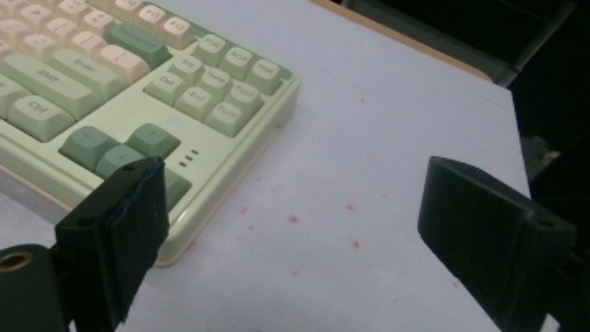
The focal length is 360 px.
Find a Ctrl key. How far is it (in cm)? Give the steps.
Position in the image: (35, 115)
Endpoints: (15, 103), (59, 131)
Span in the image = sqrt((59 - 15)**2 + (131 - 103)**2) = 52 px
Real span ~ 2.2 cm
Distance from the camera = focal length * real span / span in the image = 360 * 2.2 / 52 = 15.2 cm
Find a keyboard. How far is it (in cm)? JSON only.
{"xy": [78, 81], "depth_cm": 18.5}
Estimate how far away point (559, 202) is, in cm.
112.7
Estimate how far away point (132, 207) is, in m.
0.077
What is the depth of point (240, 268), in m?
0.167
